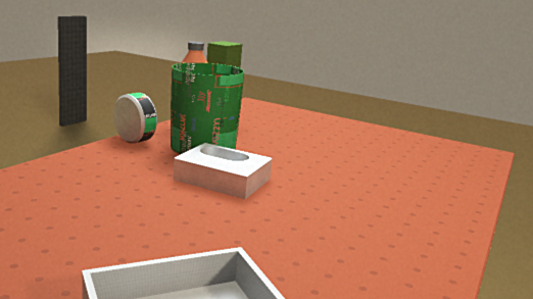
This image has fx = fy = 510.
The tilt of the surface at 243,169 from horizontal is 1°.
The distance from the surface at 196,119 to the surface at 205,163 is 118 millimetres.
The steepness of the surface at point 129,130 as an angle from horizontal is 90°.
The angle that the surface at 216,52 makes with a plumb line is 0°.
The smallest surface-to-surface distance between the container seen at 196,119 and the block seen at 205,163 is 16 millimetres.
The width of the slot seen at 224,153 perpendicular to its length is 44 millimetres.
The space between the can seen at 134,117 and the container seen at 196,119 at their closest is 23 millimetres.
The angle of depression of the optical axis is 18°.
